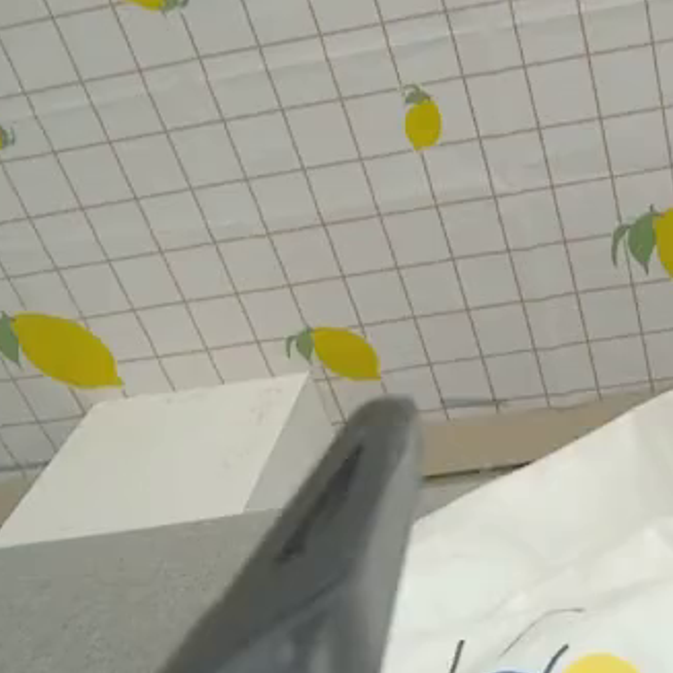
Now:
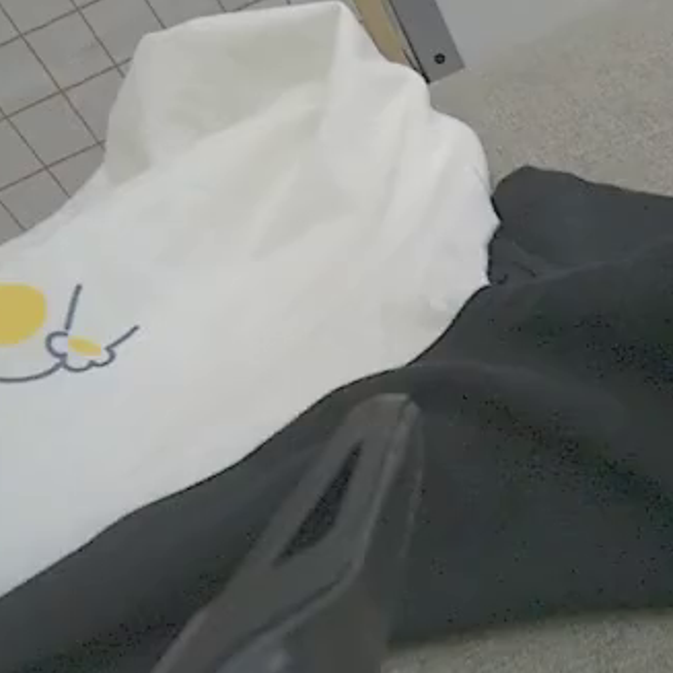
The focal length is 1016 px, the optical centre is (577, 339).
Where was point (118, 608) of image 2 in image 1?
out of view
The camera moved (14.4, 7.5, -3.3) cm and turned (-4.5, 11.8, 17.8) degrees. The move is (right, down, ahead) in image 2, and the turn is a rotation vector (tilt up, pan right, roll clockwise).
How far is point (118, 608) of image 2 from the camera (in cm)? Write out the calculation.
Match in image 1: out of view, so can't triangulate
Estimated depth ≈ 20.3 cm
